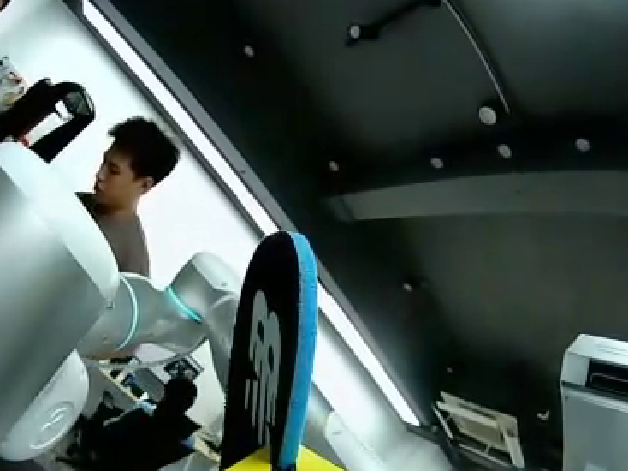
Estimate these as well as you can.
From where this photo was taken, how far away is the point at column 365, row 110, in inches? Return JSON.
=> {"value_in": 106.8}
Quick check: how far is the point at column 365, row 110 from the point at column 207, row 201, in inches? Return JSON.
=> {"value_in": 61.4}
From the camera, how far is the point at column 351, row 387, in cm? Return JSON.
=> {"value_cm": 386.0}
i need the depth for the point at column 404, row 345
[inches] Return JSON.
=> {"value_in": 151.3}
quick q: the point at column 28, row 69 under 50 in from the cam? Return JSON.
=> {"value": false}
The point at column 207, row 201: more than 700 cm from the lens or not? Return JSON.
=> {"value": false}
